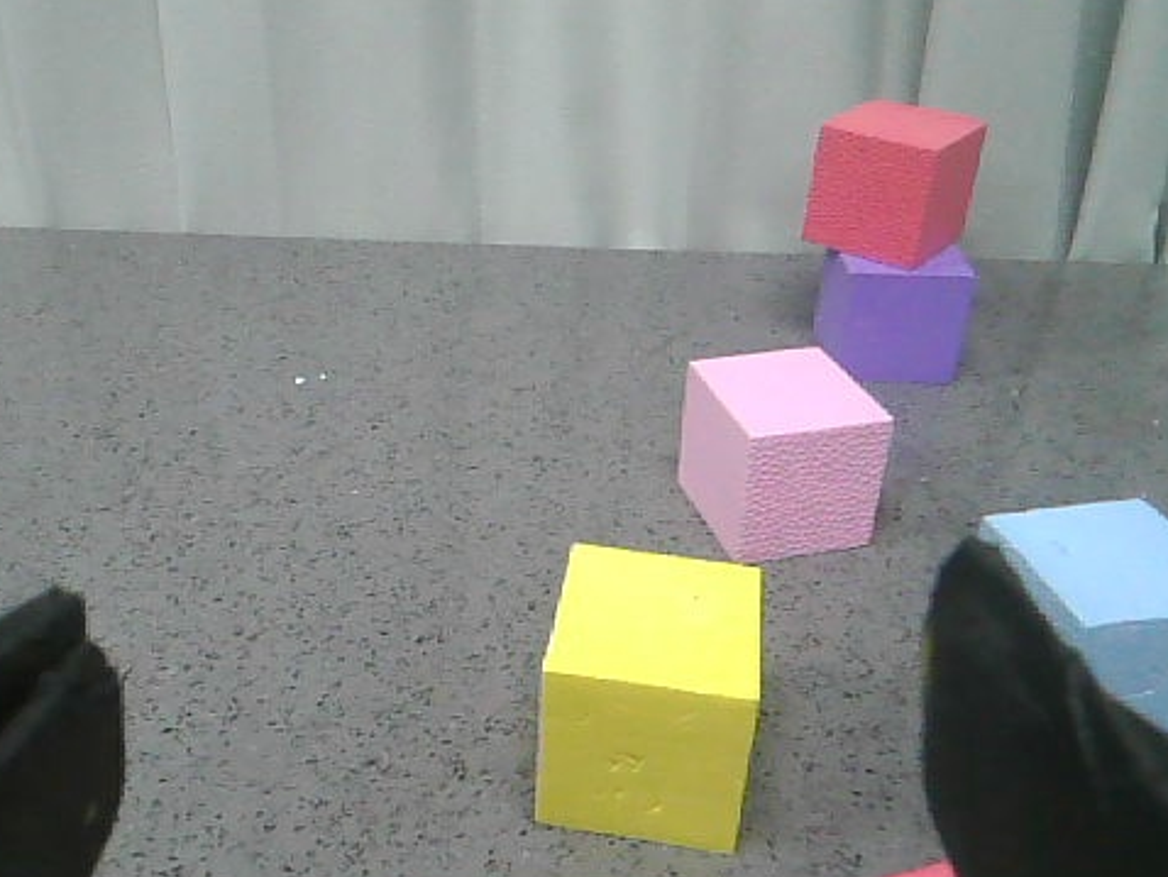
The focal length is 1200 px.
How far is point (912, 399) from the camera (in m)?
0.59
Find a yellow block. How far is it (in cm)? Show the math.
Location: (651, 697)
Endpoints: (630, 833), (669, 557)
Span in the image = √((669 − 630)² + (833 − 557)²) = 279 px
Actual span ≈ 8.2 cm
Depth = focal length × actual span / span in the image = 1200 × 8.2 / 279 = 35.3 cm
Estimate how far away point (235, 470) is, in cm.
51.9
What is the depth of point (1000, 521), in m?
0.40
